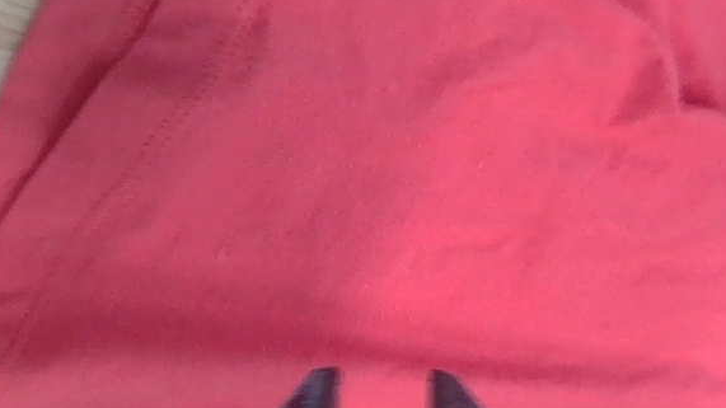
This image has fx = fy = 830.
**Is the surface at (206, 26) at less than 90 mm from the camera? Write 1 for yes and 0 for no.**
0

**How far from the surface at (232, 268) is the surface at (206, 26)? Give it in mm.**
67 mm

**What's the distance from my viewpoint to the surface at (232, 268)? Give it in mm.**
237 mm

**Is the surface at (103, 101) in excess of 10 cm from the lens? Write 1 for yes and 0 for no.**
1

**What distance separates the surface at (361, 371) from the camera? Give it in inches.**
10.4 in

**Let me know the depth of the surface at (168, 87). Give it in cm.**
21.8 cm

